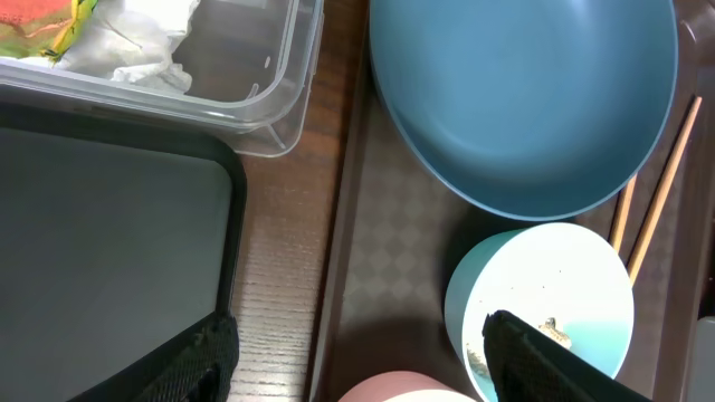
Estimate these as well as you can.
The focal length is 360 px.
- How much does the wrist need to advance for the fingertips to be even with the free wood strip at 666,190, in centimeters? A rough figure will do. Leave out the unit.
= 19
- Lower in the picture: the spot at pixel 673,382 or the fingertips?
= the spot at pixel 673,382
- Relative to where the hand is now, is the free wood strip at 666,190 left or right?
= right
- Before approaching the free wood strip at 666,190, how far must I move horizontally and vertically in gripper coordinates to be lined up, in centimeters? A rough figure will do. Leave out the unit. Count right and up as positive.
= [24, -4]
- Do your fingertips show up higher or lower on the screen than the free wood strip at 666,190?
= lower
